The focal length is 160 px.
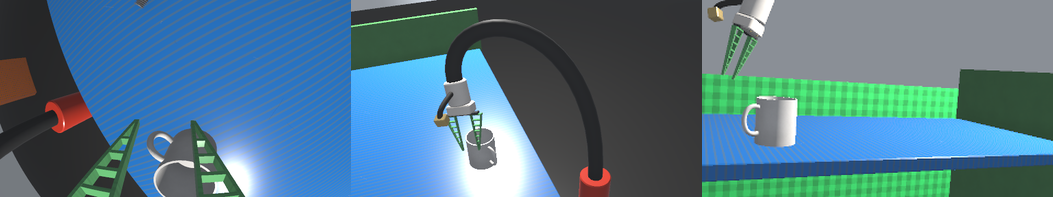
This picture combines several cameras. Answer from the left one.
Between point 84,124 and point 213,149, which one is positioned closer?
point 213,149

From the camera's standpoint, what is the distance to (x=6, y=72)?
1.113 metres

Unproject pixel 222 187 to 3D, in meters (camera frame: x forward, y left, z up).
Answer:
(0.296, -0.098, -0.188)

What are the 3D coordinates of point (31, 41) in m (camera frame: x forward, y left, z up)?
(1.353, 1.792, 0.706)

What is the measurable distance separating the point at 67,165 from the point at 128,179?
981mm

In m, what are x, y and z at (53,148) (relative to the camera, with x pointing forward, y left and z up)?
(1.640, 1.617, -0.665)

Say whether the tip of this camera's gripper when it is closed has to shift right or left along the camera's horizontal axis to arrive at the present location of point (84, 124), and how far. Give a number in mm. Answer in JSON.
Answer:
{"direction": "left", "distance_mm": 874}

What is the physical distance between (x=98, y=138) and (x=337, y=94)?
63.20 inches

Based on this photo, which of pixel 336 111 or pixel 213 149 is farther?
pixel 336 111

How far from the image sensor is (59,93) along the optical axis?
1378 millimetres

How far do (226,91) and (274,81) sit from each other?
0.274 ft

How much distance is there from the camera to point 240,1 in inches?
8.37

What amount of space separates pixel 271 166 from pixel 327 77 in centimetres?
20.2

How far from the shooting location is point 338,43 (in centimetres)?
18.0

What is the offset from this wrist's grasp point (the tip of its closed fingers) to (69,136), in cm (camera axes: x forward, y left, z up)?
(134.3, 115.9, -39.3)

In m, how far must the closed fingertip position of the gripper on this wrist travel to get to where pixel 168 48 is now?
0.158

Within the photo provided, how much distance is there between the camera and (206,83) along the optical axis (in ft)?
0.841

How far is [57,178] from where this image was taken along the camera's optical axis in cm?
183.0

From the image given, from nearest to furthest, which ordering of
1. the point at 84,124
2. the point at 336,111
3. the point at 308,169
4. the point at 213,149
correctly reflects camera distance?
the point at 213,149, the point at 336,111, the point at 308,169, the point at 84,124

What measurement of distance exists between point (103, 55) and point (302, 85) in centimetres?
37.1

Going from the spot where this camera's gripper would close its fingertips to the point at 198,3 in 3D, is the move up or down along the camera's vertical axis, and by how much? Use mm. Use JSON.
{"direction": "up", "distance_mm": 176}

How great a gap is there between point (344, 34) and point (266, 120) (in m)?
0.247

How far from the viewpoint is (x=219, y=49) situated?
9.43 inches

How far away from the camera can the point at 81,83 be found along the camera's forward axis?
0.312m

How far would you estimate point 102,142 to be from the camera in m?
1.370

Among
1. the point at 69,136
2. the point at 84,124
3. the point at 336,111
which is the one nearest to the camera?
the point at 336,111
